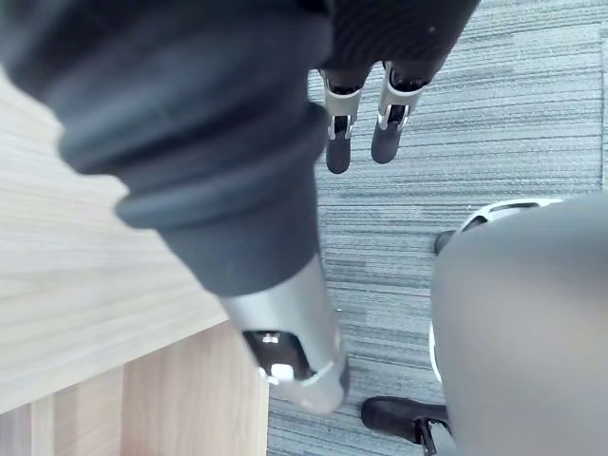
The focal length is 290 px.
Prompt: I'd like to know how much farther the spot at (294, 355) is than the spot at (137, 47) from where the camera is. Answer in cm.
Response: Estimated 6.3 cm.

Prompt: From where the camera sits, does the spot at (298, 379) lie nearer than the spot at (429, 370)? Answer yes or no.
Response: Yes.

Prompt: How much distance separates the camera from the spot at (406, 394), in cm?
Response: 55.7 cm.

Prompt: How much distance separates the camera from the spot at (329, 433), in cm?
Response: That's 60.1 cm.

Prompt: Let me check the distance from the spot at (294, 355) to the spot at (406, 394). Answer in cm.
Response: Around 57.3 cm, point to point.

